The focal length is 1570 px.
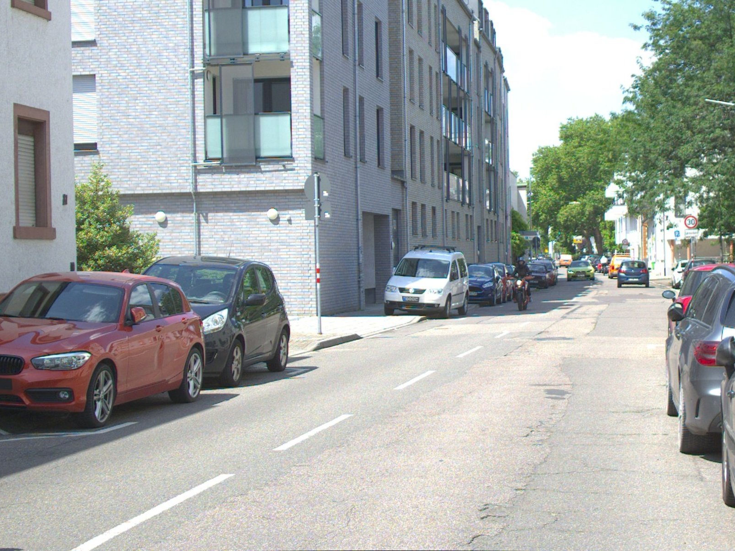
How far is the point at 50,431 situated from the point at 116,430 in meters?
0.58

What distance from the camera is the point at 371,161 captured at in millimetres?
47101

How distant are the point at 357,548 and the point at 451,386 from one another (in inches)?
415

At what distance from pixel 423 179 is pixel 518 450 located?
46.9 meters

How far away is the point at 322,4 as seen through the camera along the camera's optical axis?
133 feet

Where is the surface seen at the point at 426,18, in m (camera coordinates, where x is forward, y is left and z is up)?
(60.08, -2.24, 9.78)

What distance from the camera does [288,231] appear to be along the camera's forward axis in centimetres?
4093

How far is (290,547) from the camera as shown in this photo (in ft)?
25.7

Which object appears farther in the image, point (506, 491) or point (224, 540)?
point (506, 491)

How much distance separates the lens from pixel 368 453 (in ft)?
38.4

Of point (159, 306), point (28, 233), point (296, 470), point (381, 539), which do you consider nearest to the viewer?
point (381, 539)

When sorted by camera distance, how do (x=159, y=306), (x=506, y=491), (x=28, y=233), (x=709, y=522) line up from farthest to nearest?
(x=28, y=233)
(x=159, y=306)
(x=506, y=491)
(x=709, y=522)

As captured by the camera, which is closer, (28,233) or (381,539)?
(381,539)

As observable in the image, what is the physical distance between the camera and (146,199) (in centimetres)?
4158

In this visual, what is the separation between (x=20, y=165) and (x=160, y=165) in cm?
1991

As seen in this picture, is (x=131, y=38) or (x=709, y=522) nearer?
(x=709, y=522)

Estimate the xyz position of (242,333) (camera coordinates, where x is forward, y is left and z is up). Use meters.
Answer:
(19.77, 1.56, -0.72)

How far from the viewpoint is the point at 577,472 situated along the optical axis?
427 inches

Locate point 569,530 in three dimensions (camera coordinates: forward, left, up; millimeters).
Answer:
(8462, -1089, -1364)

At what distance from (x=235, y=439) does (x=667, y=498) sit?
4521 mm

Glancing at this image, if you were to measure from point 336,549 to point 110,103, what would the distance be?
3503 cm

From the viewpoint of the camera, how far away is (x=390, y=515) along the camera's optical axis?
883cm

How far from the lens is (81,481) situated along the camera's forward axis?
10.6 meters
